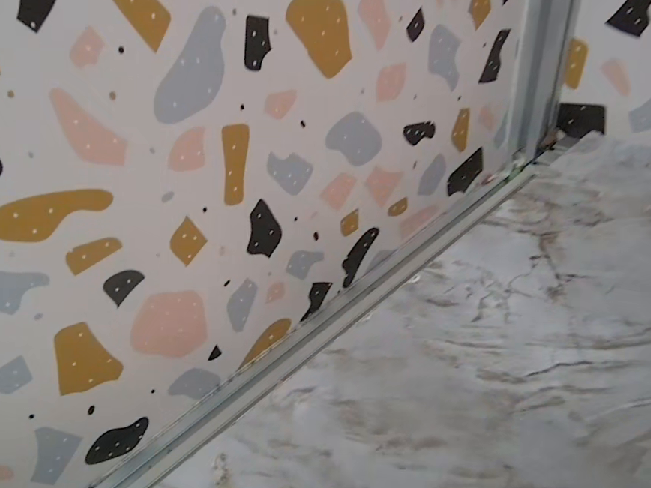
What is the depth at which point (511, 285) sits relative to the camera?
0.380m

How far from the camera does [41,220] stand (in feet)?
0.828

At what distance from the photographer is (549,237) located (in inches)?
16.45

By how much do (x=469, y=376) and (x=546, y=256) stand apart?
0.126 m

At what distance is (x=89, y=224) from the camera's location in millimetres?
273

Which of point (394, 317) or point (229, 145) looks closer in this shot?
point (229, 145)

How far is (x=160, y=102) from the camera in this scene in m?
0.284

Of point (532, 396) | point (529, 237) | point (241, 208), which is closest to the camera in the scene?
point (532, 396)

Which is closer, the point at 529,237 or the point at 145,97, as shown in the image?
the point at 145,97

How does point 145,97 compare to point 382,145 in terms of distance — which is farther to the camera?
point 382,145

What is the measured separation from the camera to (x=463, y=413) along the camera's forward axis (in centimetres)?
30.0

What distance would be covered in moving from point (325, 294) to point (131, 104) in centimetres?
23.7

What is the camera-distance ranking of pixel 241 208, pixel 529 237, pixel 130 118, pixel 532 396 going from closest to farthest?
1. pixel 130 118
2. pixel 532 396
3. pixel 241 208
4. pixel 529 237

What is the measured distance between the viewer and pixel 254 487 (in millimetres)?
269

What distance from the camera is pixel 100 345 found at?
30.0 cm

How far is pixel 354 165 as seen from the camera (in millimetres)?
419

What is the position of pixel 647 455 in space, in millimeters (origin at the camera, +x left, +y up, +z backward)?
(-161, -102, -274)

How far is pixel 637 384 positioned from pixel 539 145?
0.301m

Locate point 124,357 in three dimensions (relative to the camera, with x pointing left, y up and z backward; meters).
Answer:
(0.136, -0.072, -0.316)

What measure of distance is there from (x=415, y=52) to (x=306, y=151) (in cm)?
11.9

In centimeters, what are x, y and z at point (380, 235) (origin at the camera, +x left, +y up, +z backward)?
(-4.6, 0.4, -47.8)

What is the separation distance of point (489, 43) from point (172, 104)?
12.23 inches

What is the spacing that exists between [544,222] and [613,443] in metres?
0.189
